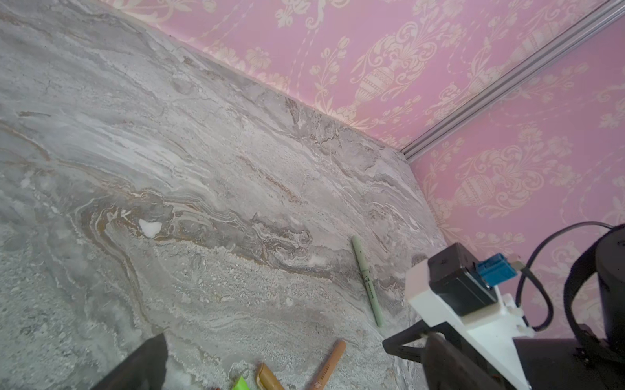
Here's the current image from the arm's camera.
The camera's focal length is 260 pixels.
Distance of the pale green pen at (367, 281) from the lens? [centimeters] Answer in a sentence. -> From the lens, the pale green pen at (367, 281) is about 43.2cm away.
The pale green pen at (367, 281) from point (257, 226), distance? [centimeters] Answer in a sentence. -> The straight-line distance between the pale green pen at (367, 281) and point (257, 226) is 20.3cm.
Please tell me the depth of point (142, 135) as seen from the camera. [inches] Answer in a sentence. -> Seen from the camera, point (142, 135) lies at a depth of 11.8in.
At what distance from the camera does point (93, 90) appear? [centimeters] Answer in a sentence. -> Point (93, 90) is at a depth of 28.6cm.
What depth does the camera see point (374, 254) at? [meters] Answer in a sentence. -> Measured from the camera, point (374, 254) is 0.498m away.
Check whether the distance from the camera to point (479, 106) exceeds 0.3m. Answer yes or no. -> yes
